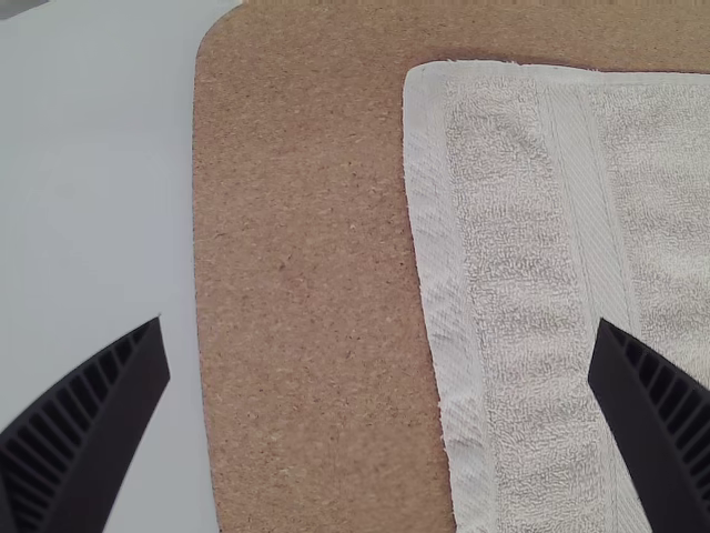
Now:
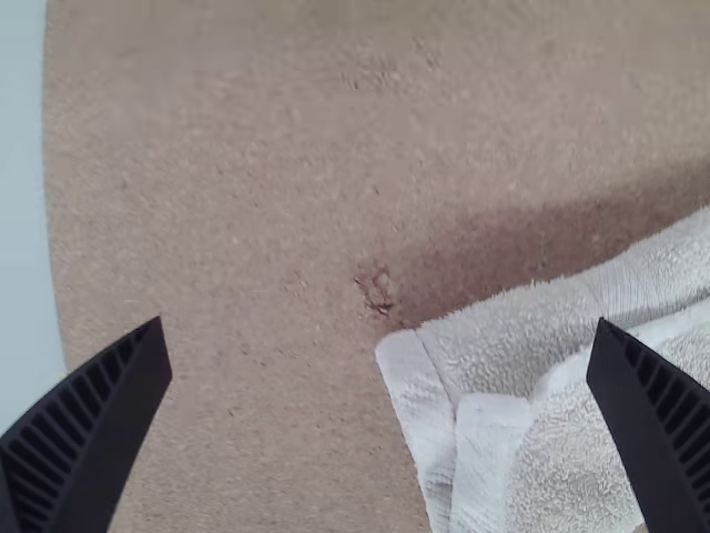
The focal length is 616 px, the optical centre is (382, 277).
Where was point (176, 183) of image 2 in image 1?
[333, 266]
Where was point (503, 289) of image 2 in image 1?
hidden
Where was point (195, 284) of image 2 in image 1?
[350, 355]
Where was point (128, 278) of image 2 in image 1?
[282, 348]
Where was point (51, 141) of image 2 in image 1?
[200, 217]
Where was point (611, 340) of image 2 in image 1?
on the gripper
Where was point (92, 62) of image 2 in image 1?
[242, 149]
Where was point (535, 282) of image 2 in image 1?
hidden
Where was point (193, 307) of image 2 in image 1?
[347, 375]
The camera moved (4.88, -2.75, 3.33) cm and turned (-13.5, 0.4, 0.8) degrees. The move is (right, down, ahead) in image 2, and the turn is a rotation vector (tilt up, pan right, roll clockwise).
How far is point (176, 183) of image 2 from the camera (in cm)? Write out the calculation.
In image 1: (333, 266)
Lens distortion: too large to triangulate
Estimated depth ~ 19.6 cm
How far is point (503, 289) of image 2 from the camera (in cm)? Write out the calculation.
In image 1: hidden, so can't triangulate
Estimated depth ~ 19.9 cm
